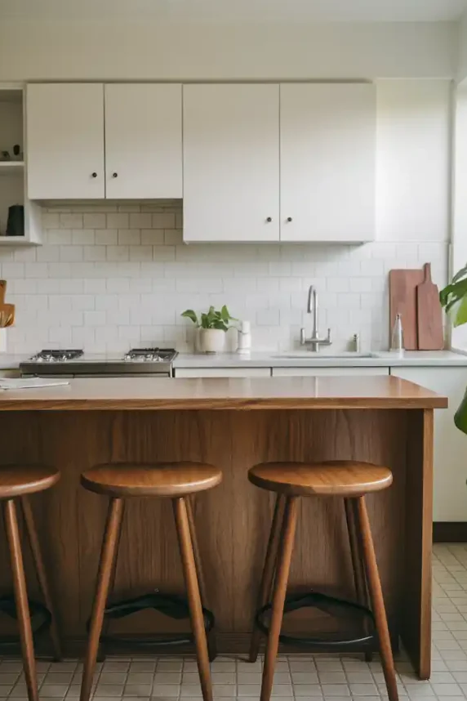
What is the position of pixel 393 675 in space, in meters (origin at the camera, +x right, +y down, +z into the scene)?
(0.50, 1.01, 2.61)

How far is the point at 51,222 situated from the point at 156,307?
2.67 ft

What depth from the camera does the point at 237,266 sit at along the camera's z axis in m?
5.18

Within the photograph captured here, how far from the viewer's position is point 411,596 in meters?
2.91

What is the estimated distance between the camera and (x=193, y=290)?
17.0ft

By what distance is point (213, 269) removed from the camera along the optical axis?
5.18 m

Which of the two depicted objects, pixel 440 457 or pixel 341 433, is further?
pixel 440 457

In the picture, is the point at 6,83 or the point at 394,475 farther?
the point at 6,83

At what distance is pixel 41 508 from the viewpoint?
9.77 feet

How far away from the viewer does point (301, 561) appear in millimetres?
3008

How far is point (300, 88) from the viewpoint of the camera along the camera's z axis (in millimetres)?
4809

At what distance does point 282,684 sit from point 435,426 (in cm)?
205

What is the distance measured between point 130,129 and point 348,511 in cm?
280

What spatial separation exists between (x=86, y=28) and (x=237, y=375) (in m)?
2.15

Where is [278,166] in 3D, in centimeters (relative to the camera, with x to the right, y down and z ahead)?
(26, -104, 481)

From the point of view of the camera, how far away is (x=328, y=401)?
265 centimetres

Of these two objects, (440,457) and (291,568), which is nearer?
(291,568)

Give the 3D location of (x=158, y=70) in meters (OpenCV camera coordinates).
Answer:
(-0.42, -1.57, 4.81)

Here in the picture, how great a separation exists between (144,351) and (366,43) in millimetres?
2156

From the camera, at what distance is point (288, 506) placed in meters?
2.60

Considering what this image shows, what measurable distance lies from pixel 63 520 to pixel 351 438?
3.47 feet
